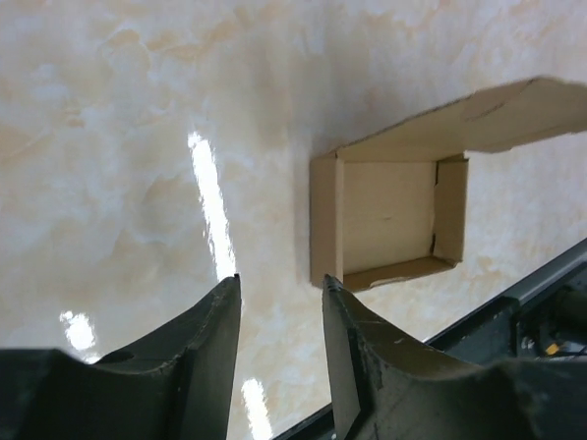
left/right distance from the fingertips to the small brown cardboard box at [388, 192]
(a) left: 8.0 cm
(b) right: 8.0 cm

(b) right: 8.0 cm

how far till the fingertips are even with the small brown cardboard box
(a) 21.5 cm
(b) 12.7 cm
(c) 36.4 cm

(b) 12.7 cm

